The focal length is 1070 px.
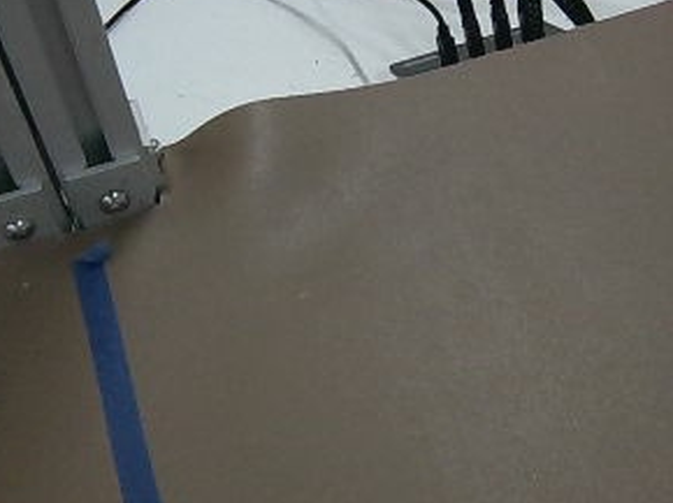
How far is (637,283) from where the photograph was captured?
13.76 inches

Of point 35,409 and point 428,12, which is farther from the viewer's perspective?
point 428,12

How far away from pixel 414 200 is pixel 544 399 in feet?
0.30

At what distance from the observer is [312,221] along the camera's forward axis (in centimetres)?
38.0

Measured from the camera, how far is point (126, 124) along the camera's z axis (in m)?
0.36

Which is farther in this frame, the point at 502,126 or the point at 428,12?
the point at 428,12

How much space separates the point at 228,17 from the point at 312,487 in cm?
38.2

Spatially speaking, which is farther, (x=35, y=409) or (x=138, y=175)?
(x=138, y=175)

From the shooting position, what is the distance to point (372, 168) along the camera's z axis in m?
0.40

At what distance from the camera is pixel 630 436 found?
0.31 meters

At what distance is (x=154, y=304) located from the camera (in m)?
0.36

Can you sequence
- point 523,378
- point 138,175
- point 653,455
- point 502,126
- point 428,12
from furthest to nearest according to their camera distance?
point 428,12, point 502,126, point 138,175, point 523,378, point 653,455

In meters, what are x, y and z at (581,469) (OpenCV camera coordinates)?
(0.071, 0.063, 0.310)

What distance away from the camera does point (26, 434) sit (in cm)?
33.7

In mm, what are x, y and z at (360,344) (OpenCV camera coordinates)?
(8, 30, 345)

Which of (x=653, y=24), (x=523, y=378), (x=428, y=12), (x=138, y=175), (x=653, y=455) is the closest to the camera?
(x=653, y=455)

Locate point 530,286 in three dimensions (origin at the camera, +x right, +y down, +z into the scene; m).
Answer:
(0.064, 0.012, 0.353)

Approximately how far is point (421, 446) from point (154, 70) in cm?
35.2

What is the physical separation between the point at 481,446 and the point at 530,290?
0.196ft

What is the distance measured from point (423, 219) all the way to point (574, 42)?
11.3 cm

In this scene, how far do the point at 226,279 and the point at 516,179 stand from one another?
4.31 inches

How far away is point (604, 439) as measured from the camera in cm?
31.5

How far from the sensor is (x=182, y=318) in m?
0.36
